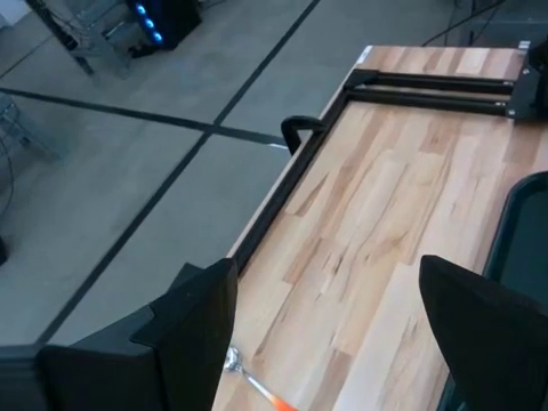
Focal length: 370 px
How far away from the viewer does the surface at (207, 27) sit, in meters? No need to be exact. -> 3.48 meters
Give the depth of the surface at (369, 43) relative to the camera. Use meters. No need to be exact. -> 2.45 meters
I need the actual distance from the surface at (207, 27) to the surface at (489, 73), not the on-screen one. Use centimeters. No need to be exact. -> 329 centimeters
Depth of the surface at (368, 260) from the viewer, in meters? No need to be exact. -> 0.55 meters
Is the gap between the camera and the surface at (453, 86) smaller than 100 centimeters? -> yes
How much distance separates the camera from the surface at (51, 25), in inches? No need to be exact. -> 135 inches
